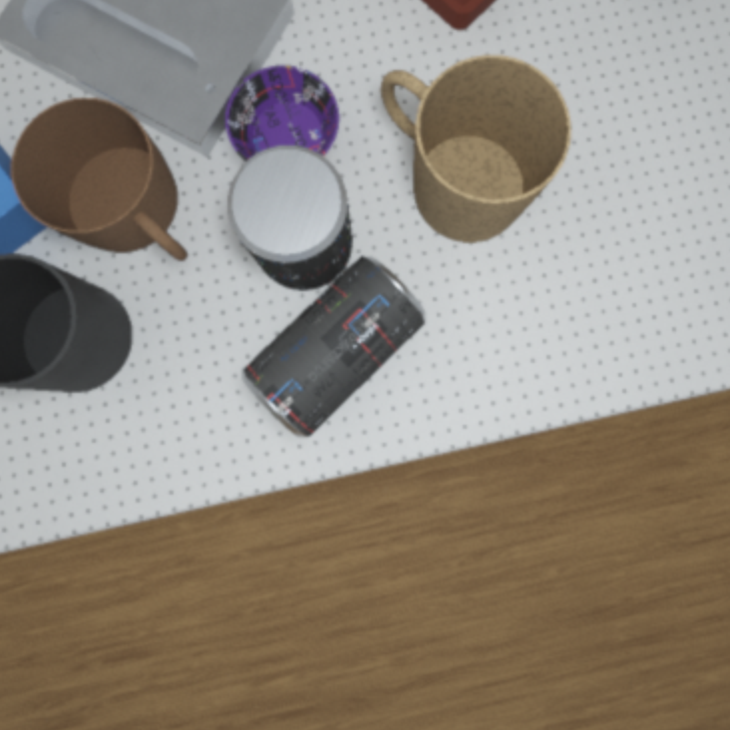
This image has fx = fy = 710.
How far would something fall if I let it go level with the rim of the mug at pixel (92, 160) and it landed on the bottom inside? 77 millimeters
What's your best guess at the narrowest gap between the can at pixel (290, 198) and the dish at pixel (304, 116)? 8 millimeters
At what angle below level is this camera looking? 86°
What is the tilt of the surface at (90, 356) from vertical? 0°
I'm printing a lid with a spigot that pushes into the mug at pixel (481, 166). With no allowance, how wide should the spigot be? 90 millimeters
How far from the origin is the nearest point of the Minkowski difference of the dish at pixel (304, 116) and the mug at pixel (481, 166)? 34 millimeters
